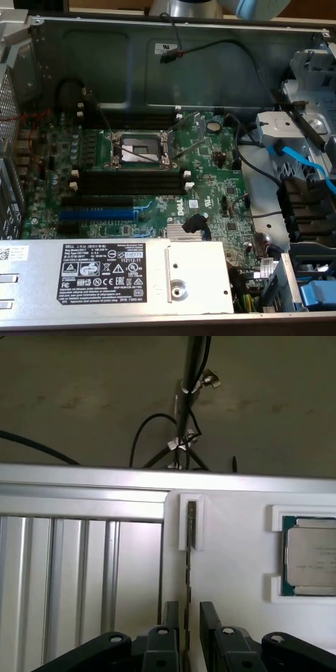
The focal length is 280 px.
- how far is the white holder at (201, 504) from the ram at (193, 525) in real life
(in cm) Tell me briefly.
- Just about 1.4 centimeters.
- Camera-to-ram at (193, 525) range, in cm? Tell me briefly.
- I'd say 17.1 centimeters.
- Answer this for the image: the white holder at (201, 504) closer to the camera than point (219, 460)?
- yep
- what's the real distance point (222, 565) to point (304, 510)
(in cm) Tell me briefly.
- Estimated: 6.6 centimeters.
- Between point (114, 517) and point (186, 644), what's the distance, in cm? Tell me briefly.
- 9.9 centimeters
